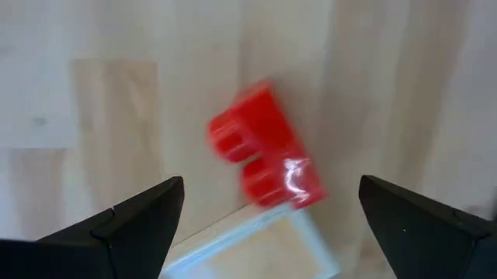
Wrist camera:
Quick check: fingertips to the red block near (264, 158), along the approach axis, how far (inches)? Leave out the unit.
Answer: 0.6
